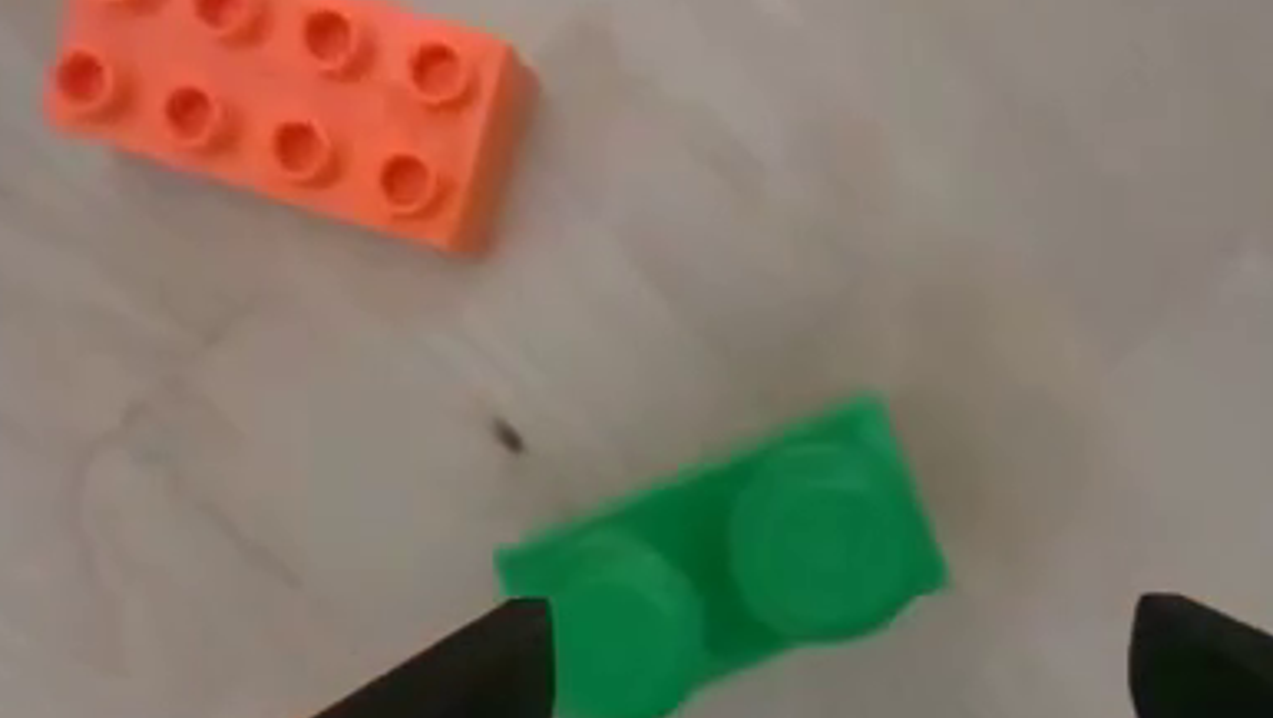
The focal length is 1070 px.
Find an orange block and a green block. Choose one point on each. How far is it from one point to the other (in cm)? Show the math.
Orange block: at (262, 81), depth ≈ 15.2 cm
Green block: at (772, 554), depth ≈ 14.2 cm
Gap in the image plane ≈ 9.8 cm
Depth gap = 15.2 − 14.2 = 1.0 cm
Distance = √(gap in the image plane² + depth gap²) = √(9.8² + 1.0²) = 9.9 cm
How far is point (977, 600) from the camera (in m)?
0.18
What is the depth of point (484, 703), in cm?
8.5
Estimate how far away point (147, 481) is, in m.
0.18
